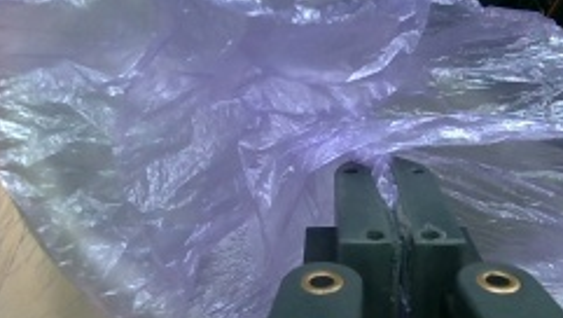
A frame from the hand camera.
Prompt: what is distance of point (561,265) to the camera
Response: around 9.8 centimeters

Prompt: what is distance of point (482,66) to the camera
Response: around 11.6 centimeters

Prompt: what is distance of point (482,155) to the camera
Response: around 10.3 centimeters

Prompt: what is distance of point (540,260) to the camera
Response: around 9.9 centimeters

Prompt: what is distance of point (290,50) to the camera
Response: around 12.5 centimeters

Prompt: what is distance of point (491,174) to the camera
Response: around 10.3 centimeters

